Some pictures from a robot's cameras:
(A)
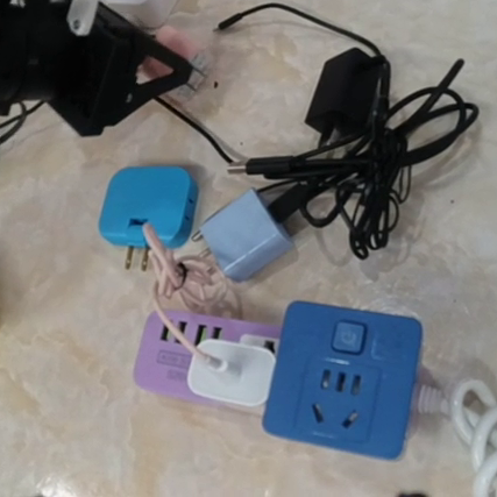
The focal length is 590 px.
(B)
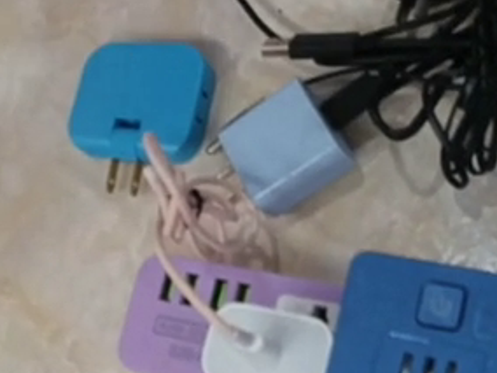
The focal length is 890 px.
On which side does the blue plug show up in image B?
Left
